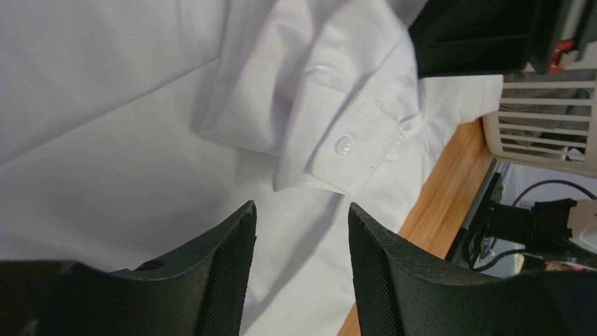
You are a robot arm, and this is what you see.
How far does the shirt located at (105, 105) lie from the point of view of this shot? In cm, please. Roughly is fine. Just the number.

12

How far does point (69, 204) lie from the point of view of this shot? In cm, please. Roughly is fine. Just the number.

11

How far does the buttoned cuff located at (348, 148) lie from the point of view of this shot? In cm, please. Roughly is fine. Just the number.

16

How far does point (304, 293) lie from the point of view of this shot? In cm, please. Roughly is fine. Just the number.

22

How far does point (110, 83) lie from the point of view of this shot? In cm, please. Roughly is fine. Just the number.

12

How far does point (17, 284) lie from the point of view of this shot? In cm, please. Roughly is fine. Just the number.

3

